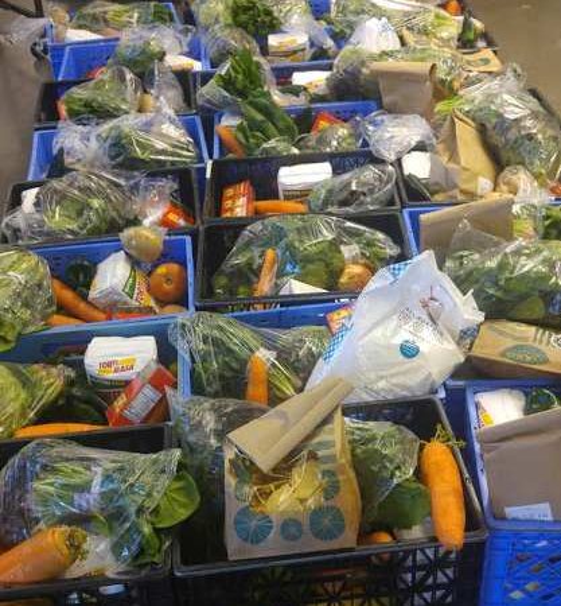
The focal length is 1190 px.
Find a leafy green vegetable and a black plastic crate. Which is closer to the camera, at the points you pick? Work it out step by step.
Leafy green vegetable: at (380, 461), depth ≈ 187.9 cm
Black plastic crate: at (230, 234), depth ≈ 256.1 cm
Compare the depths: 187.9 < 256.1
Closer to the camera: leafy green vegetable
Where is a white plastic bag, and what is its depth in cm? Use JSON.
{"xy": [401, 333], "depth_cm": 207.5}
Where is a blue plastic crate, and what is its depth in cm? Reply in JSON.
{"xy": [49, 136], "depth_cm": 303.2}
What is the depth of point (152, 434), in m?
2.000
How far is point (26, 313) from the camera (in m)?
2.310
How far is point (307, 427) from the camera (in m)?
1.782
